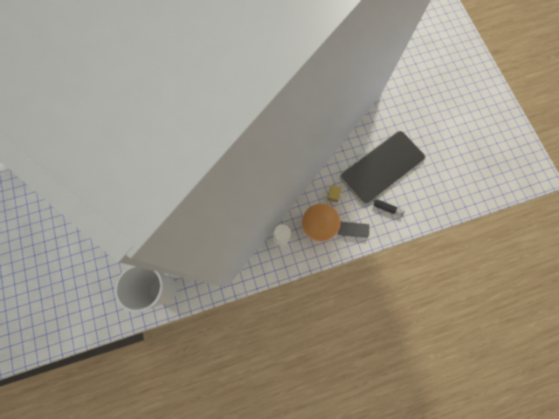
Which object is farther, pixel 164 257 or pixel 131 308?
pixel 131 308

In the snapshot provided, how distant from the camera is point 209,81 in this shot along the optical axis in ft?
0.704

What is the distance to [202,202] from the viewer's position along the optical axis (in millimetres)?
223

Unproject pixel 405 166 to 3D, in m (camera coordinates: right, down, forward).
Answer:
(0.239, -0.082, 0.641)

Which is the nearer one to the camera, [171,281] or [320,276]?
[171,281]

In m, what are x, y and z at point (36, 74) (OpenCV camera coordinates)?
(-0.154, -0.085, 0.214)

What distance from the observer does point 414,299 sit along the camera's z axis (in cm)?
131.5

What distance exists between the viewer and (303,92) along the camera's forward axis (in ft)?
0.841

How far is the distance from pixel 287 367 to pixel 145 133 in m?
1.221

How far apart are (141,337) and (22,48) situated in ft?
4.006

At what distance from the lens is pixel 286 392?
122.5cm

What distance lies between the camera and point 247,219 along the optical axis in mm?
375

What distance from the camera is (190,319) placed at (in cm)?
128.3

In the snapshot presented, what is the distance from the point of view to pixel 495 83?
2.297 feet

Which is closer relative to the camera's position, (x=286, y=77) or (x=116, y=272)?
(x=286, y=77)

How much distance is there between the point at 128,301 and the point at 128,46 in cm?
38.3
